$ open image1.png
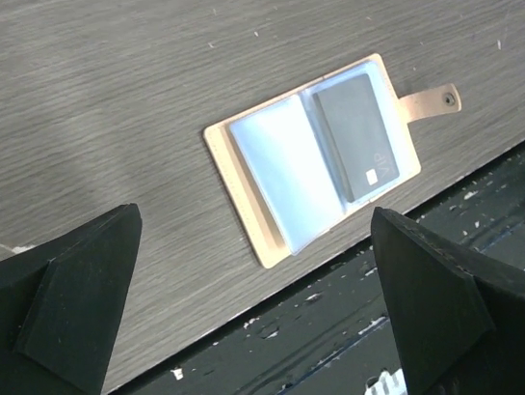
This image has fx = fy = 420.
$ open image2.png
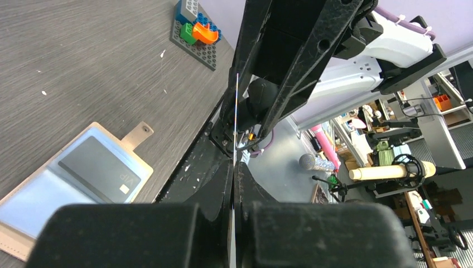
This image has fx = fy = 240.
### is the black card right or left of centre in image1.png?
right

